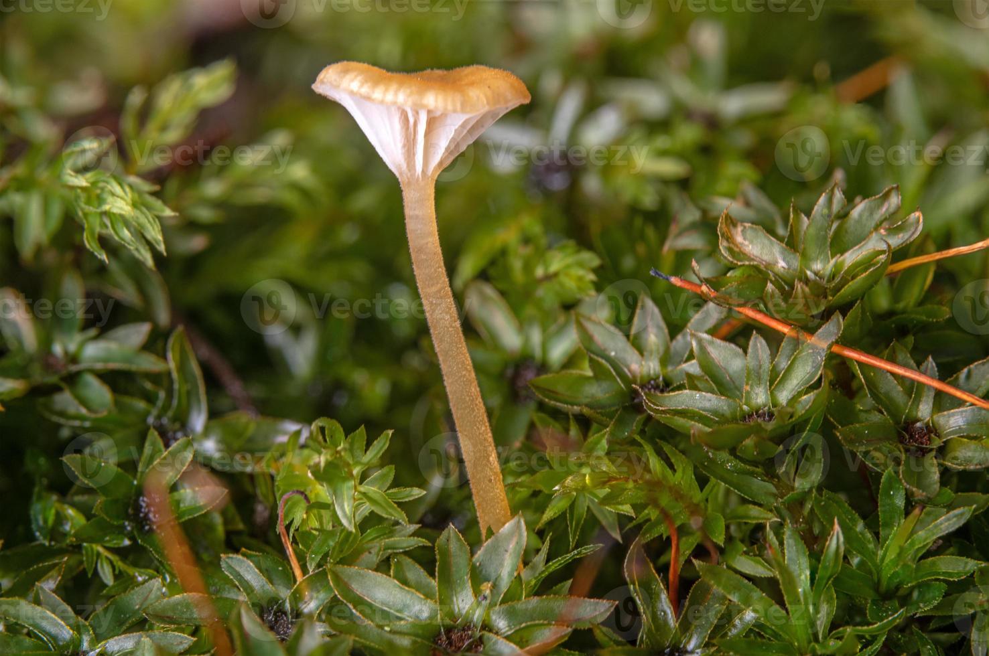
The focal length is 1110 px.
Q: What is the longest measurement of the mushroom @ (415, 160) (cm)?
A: 2.6 cm.
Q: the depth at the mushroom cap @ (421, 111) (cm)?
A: 5.9 cm.
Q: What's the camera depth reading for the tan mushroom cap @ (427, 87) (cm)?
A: 5.7 cm.
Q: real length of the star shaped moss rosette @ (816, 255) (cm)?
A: 1.3 cm.
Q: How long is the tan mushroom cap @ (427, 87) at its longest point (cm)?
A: 1.1 cm.
